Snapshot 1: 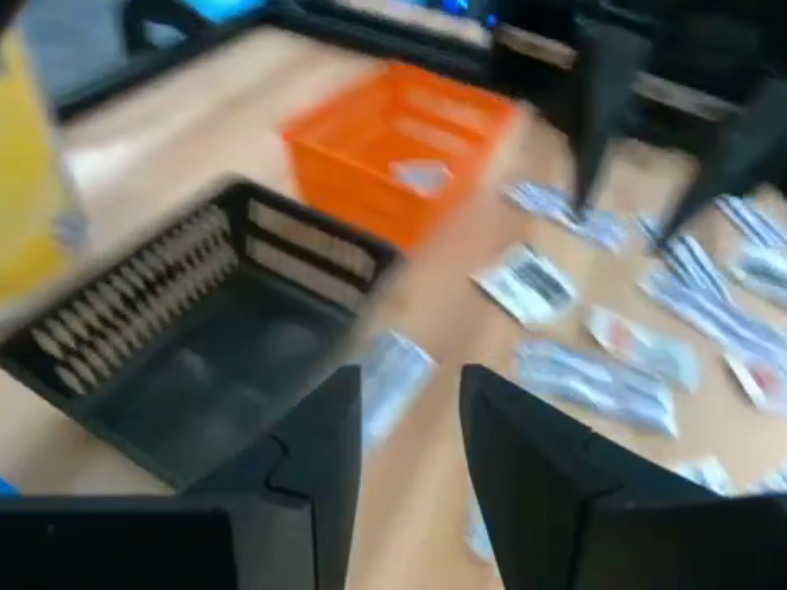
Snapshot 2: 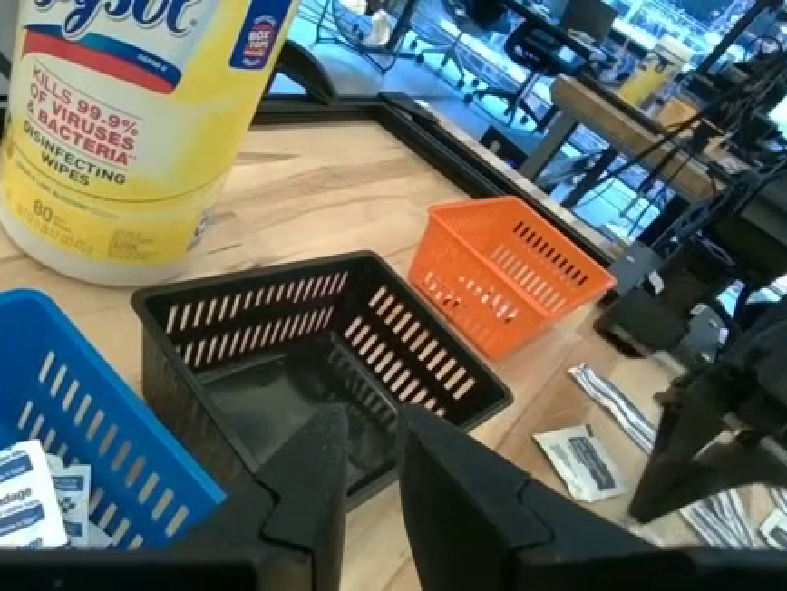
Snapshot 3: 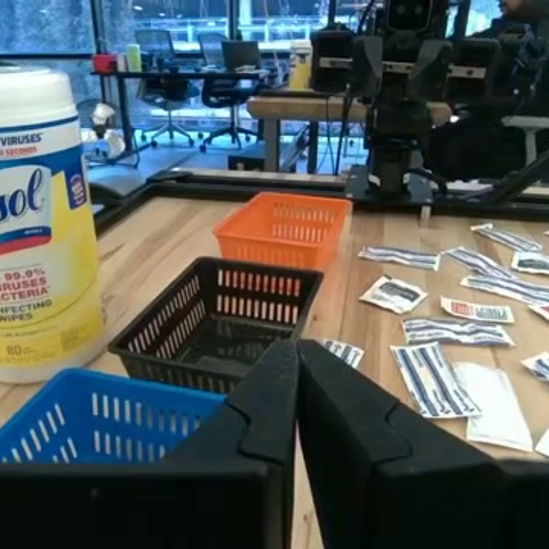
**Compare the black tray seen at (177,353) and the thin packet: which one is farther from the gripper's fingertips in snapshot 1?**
the thin packet

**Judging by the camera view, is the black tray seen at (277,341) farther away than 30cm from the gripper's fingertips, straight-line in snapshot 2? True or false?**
false

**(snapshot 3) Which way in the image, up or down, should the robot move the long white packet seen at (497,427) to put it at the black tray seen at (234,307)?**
up

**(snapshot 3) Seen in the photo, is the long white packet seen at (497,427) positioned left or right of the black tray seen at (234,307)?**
right

